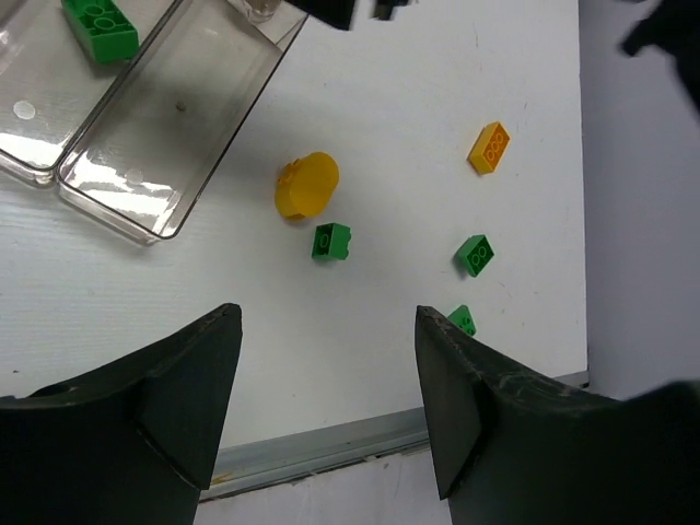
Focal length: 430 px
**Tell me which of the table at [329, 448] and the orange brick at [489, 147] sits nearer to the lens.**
The table

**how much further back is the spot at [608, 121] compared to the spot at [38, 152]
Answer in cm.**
~45.2 centimeters

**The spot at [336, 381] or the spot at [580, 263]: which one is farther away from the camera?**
The spot at [580, 263]

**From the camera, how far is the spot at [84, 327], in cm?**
~30.8 centimeters

